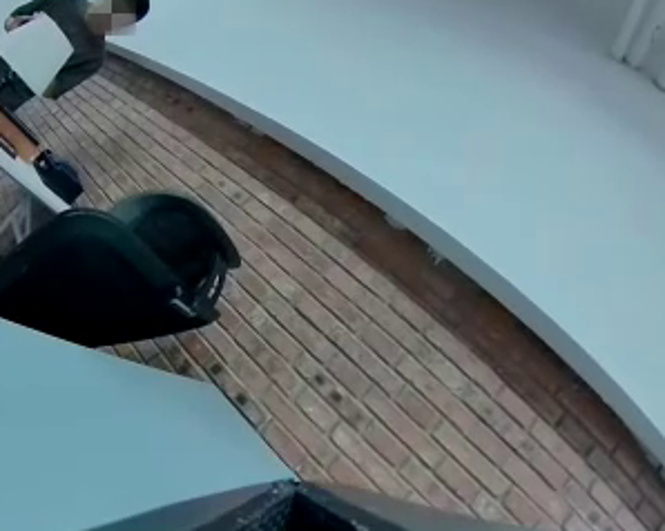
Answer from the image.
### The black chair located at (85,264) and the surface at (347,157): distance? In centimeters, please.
74.4 cm

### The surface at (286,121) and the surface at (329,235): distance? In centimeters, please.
40.2 cm

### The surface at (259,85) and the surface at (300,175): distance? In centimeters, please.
38.4 cm

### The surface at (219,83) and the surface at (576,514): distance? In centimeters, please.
179.6 cm

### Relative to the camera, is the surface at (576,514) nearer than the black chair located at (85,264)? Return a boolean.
false

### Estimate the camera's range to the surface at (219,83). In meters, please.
1.193 m

